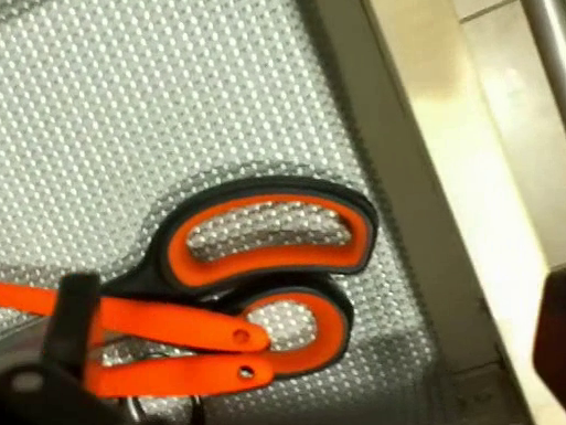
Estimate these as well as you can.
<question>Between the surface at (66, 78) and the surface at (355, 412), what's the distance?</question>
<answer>18.7 cm</answer>
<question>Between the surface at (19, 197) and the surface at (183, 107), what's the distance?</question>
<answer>8.1 cm</answer>
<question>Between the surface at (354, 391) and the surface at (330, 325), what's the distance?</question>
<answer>4.1 cm</answer>
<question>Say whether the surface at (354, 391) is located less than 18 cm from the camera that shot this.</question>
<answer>Nope</answer>
